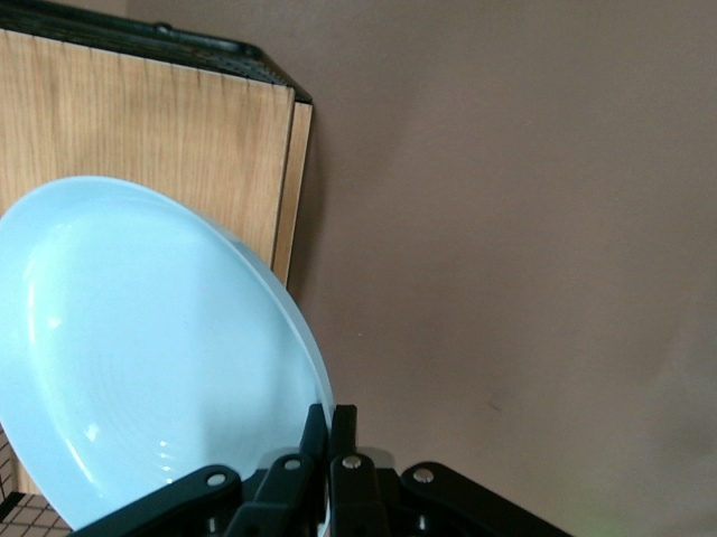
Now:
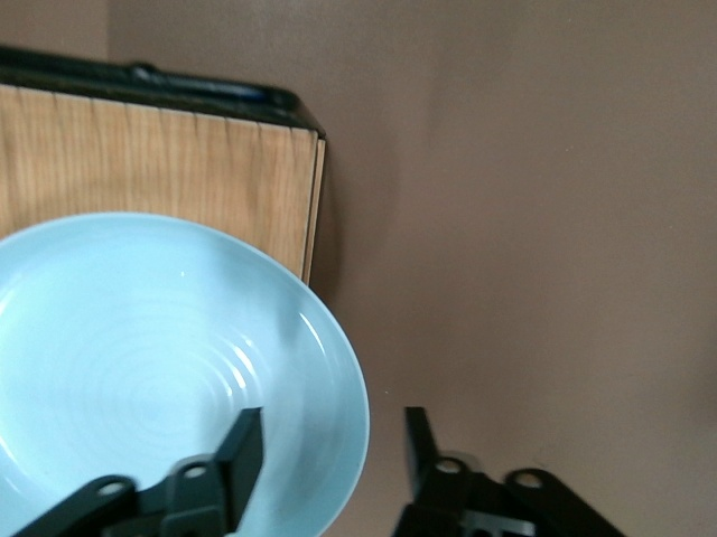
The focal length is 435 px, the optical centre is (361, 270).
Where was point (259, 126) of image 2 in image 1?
[247, 82]
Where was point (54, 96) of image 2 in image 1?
[90, 50]
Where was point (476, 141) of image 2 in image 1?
[446, 113]
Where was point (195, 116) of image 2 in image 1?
[198, 71]
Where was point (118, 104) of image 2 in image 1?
[139, 58]
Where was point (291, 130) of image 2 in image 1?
[273, 86]
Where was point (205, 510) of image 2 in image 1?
on the gripper
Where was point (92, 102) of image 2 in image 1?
[119, 56]
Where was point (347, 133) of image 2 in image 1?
[333, 100]
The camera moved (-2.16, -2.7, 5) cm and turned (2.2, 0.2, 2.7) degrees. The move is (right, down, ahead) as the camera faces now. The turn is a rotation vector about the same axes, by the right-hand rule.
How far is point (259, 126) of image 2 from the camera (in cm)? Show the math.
Match in image 1: (247, 82)
Lens distortion: small
With the camera's turn undone = (247, 82) rotated by (-2.2, -0.2, -2.7) degrees = (239, 107)
Parallax in x = 239 − 259 = -20 px
Pixels from centre = 239 − 361 = -122 px
Depth = (focal length × move right − pixels from centre × move ahead) ÷ parallax = (435 × (-2.16) − (-122) × 5) ÷ (-20) = (-939.6 − (-610)) ÷ (-20) = -329.6 ÷ (-20) = 16.5 cm
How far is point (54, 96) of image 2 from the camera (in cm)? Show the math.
Match in image 1: (90, 50)
Lens distortion: small
With the camera's turn undone = (90, 50) rotated by (-2.2, -0.2, -2.7) degrees = (83, 83)
Parallax in x = 83 − 54 = 29 px
Pixels from centre = 83 − 361 = -278 px
Depth = (focal length × move right − pixels from centre × move ahead) ÷ parallax = (435 × (-2.16) − (-278) × 5) ÷ 29 = (-939.6 − (-1390)) ÷ 29 = 450.4 ÷ 29 = 15.5 cm
